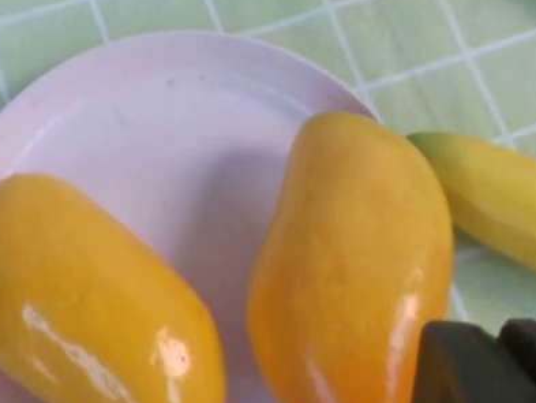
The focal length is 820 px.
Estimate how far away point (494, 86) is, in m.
0.34
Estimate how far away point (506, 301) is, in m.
0.32
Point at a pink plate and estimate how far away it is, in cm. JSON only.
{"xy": [172, 126], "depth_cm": 34.1}
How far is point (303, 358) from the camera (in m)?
0.26
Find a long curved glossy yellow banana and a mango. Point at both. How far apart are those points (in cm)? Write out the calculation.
Long curved glossy yellow banana: at (521, 206), depth ≈ 29.9 cm
Mango: at (72, 306), depth ≈ 26.6 cm
Difference across the image ≈ 16.1 cm
Depth difference = 29.9 - 26.6 = 3.3 cm
Total distance = √(difference across the image² + depth difference²) = √(16.1² + 3.3²) = 16.4 cm
